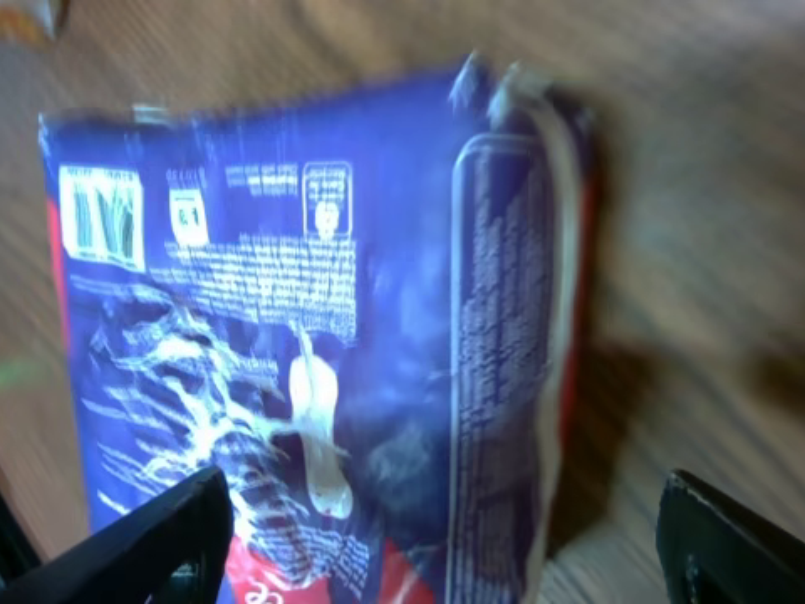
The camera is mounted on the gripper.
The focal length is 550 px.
Query: Which way should a wrist camera swing, left or right, to re-center its view from the barcode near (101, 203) to the blue packet near (317, 250)?
(a) left (b) right
Result: (b)
Query: Which way does the blue packet near (317, 250) slide in the picture if it's pulled toward the barcode, right or left?
(a) left (b) right
Result: (a)
